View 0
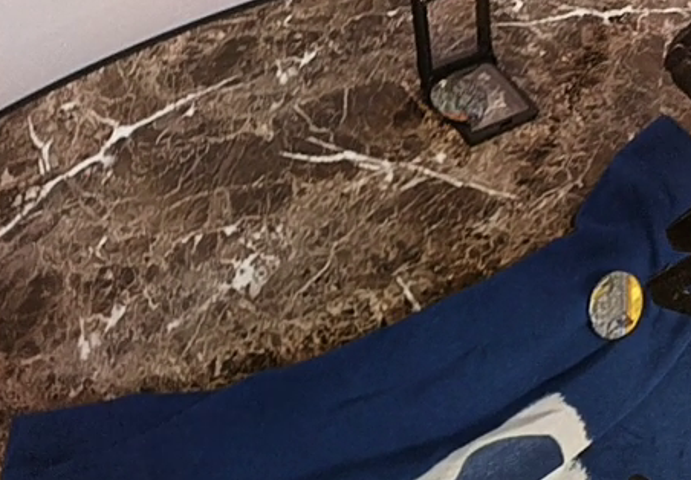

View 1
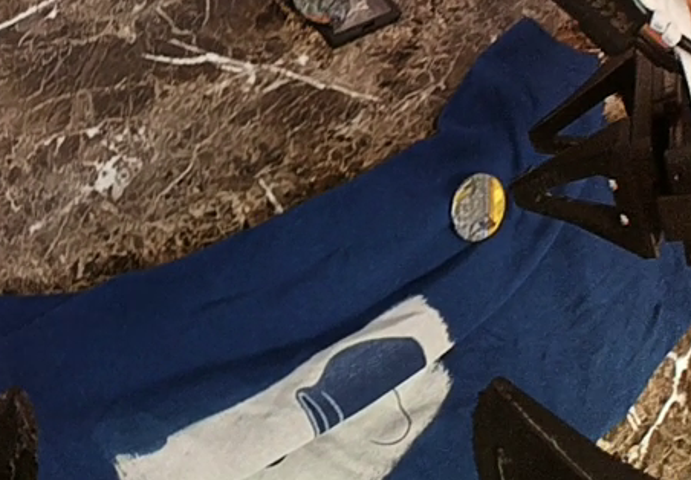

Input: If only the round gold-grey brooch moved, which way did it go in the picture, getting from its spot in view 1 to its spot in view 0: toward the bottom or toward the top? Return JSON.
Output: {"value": "toward the bottom"}
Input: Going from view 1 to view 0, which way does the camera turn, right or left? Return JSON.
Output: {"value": "left"}
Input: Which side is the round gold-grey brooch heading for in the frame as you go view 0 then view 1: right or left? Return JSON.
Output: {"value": "left"}
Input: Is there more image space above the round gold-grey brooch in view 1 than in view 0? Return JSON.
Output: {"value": "no"}
